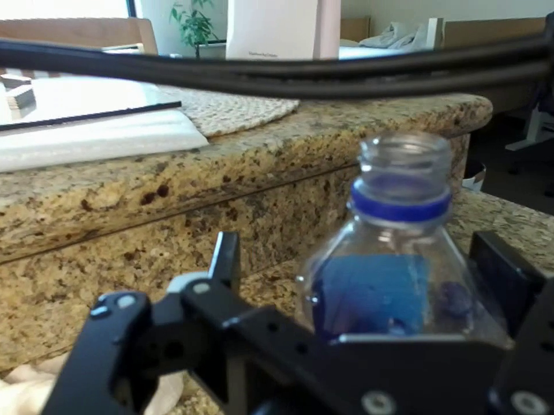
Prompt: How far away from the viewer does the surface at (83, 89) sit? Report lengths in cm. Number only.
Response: 52.7

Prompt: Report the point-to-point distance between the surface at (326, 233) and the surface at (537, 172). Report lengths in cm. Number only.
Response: 303.9

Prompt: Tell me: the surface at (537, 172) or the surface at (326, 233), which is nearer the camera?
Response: surface at (326, 233)

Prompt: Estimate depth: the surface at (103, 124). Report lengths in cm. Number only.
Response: 35.6

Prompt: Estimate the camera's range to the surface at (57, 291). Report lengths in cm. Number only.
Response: 28.0

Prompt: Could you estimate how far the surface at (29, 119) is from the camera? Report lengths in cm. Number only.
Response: 37.0

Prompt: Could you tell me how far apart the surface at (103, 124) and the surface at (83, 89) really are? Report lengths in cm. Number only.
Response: 21.0

